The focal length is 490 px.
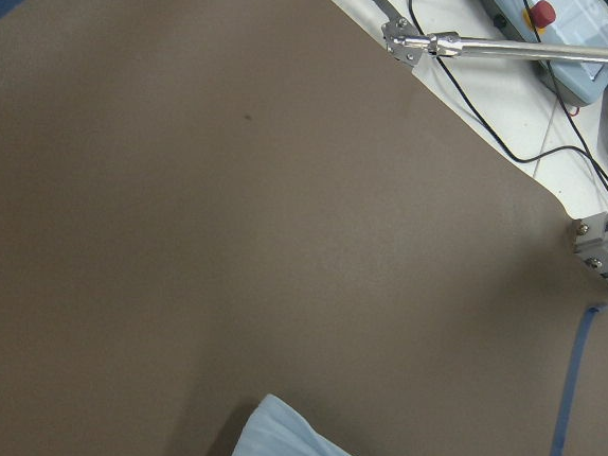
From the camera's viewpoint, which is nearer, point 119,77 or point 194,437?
point 194,437

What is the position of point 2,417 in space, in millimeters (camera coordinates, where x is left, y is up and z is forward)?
(115, -72, 187)

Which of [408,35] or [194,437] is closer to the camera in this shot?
[194,437]

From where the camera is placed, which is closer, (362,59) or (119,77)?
(119,77)

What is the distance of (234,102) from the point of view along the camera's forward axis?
27.5cm

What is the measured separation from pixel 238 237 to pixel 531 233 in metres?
0.23

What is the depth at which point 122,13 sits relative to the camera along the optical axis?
0.26 meters

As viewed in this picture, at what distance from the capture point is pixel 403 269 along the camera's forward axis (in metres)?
0.29

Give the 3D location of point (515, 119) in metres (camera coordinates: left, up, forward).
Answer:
(-0.241, 0.124, 0.563)

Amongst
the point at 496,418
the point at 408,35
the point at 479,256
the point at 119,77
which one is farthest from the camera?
the point at 408,35

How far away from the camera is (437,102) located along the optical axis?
1.157 feet

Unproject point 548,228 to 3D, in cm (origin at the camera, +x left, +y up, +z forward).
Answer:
(-18.4, 0.0, 36.9)

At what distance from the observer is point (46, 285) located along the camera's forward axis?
0.679 feet

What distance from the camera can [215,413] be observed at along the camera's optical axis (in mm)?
222

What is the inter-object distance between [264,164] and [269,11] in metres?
0.10

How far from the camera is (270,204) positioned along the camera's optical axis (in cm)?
26.7

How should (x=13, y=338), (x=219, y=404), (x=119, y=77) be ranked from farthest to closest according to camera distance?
(x=119, y=77) → (x=219, y=404) → (x=13, y=338)

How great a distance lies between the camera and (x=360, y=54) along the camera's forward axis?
0.33 metres

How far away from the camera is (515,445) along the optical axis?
29.5cm

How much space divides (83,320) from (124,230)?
0.144ft

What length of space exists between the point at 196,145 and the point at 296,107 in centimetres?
6.9

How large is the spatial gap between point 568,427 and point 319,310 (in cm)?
19.7

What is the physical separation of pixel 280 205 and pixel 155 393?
0.11 metres
